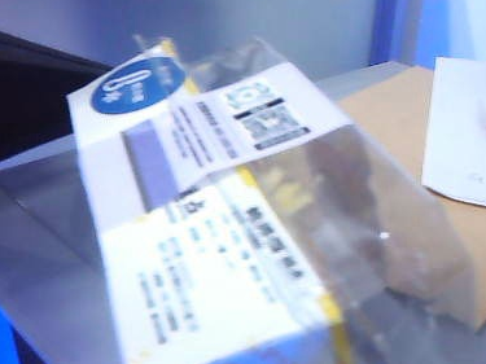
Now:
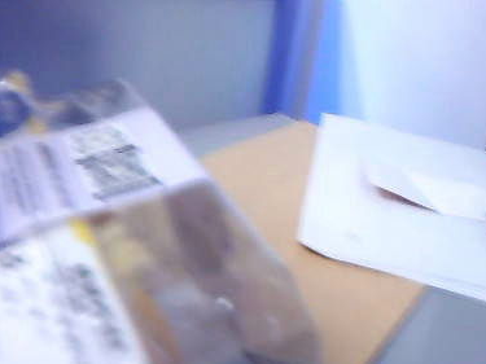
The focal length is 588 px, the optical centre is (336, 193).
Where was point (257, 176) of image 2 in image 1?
[376, 124]
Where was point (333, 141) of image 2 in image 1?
[451, 84]
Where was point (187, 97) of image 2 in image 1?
[299, 53]
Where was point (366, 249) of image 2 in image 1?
out of view
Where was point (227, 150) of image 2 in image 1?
[345, 100]
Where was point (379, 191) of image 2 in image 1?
out of view
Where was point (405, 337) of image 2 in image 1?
out of view
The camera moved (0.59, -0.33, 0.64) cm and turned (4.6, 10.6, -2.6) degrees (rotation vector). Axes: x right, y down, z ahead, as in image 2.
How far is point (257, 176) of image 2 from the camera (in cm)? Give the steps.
Match in image 1: (376, 124)
Lens distortion: small
Corrected for the turn = (376, 124) rotated by (-4.6, -10.6, 2.6) degrees = (269, 171)
Shift in x = 269 − 257 = 12 px
Pixels from centre = 269 − 336 = -67 px
Depth = (focal length × move right − pixels from centre × move ahead) ÷ shift = (588 × 0.59 − (-67) × 0.64) ÷ 12 = (346.92 − (-42.88)) ÷ 12 = 389.8 ÷ 12 = 32.5 cm
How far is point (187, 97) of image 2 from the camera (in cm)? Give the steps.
Match in image 1: (299, 53)
Lens distortion: small
Corrected for the turn = (299, 53) rotated by (-4.6, -10.6, 2.6) degrees = (194, 95)
Shift in x = 194 − 187 = 7 px, too small to triangulate
Depth by eye ≈ 58.8 cm
